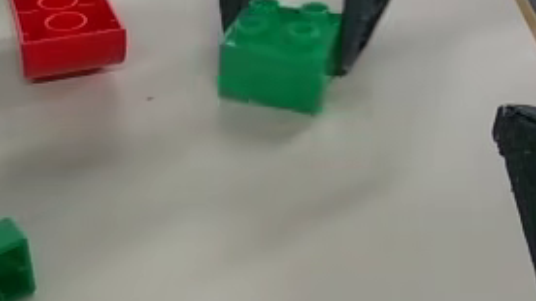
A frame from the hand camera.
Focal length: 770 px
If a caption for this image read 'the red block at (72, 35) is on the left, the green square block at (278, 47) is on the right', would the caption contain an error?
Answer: No.
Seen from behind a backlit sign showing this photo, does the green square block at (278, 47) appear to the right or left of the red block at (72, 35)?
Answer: Left.
